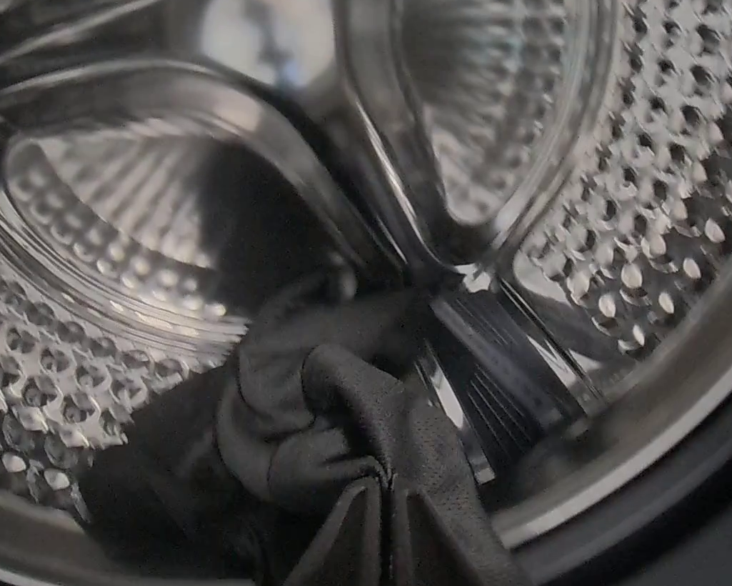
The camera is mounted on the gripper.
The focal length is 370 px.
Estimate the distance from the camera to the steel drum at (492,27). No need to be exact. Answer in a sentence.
From the look of it, the steel drum at (492,27) is 230 millimeters from the camera.

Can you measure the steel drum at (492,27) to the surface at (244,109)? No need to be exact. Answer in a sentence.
Between the steel drum at (492,27) and the surface at (244,109), the distance is 190 millimeters.

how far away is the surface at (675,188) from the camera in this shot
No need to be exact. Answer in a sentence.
The range from the camera to the surface at (675,188) is 184 millimeters.

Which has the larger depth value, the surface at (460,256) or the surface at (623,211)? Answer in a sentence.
Of the surface at (460,256) and the surface at (623,211), the one with the larger depth is the surface at (460,256).

